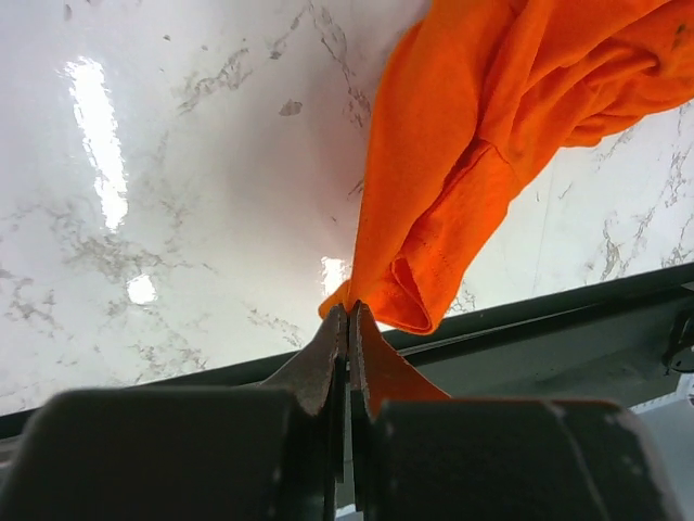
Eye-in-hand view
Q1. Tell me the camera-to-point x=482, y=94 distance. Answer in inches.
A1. 7.5

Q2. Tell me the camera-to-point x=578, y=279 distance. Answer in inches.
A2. 12.6

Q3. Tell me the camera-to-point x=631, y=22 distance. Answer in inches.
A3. 7.7

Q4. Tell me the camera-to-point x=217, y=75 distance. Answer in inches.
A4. 7.4

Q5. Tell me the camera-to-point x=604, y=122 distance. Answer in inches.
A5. 9.6

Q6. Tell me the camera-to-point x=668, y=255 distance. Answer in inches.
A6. 13.7

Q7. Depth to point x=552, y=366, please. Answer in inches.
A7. 13.6

